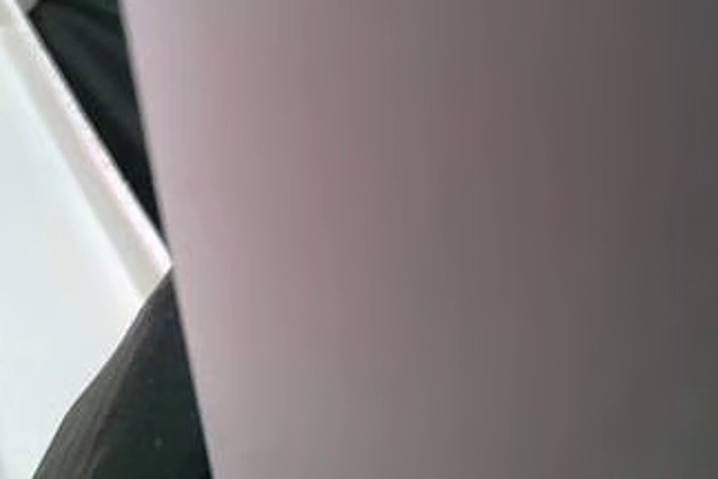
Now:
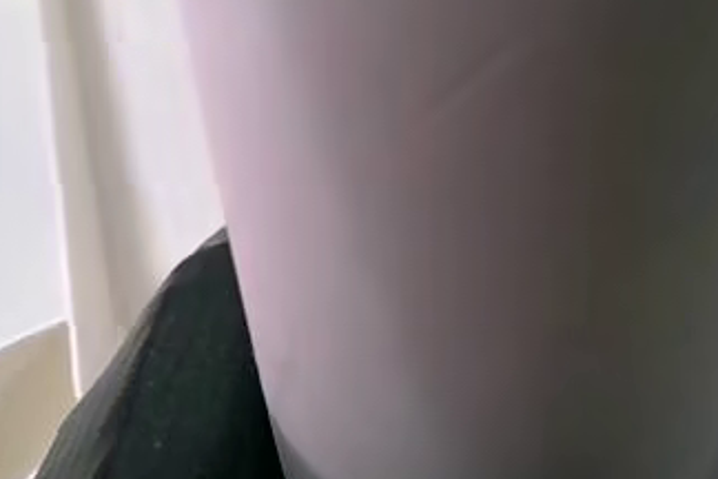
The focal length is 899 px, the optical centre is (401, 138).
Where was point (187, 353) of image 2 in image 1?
on the gripper
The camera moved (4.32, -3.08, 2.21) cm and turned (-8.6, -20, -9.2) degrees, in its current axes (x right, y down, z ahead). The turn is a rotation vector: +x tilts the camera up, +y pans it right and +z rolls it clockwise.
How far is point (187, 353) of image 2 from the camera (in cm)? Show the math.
In image 1: it moves with the camera, so can't triangulate
Depth by eye: about 6.3 cm
